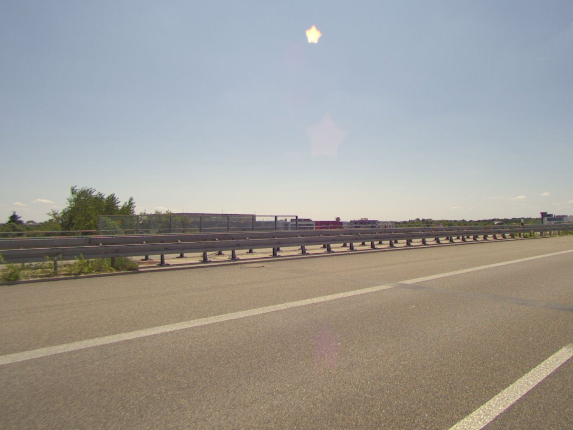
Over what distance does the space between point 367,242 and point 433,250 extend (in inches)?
165

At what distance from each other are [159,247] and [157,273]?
134cm

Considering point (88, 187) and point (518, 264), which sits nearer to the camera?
point (518, 264)

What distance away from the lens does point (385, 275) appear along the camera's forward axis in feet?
30.2

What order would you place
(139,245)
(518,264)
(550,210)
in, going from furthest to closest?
(550,210)
(518,264)
(139,245)

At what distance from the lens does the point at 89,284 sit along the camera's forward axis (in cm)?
815

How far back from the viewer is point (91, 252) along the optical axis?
32.5 ft

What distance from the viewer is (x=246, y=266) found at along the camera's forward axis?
10896 mm

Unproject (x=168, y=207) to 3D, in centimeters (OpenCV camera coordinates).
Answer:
(-1918, -112, 6392)

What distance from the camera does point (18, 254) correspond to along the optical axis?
9049 millimetres

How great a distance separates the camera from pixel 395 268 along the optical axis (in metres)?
10.6

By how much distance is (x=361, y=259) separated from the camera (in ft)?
40.9

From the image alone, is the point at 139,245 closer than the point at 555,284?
No

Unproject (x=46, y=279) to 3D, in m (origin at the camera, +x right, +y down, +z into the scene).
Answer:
(-5.38, 1.39, 8.86)

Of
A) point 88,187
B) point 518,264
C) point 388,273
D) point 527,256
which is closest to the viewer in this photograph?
point 388,273

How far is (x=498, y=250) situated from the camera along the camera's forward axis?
1559 centimetres

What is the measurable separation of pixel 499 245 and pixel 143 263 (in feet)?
52.1

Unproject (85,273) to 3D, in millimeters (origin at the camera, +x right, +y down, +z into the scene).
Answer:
(-4781, 1331, 9386)

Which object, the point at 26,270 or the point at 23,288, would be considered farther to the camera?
the point at 26,270

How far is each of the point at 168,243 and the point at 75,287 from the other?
11.1 feet

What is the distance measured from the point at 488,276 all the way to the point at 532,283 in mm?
1068

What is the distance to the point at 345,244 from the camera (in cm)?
1841

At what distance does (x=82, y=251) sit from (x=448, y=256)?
449 inches
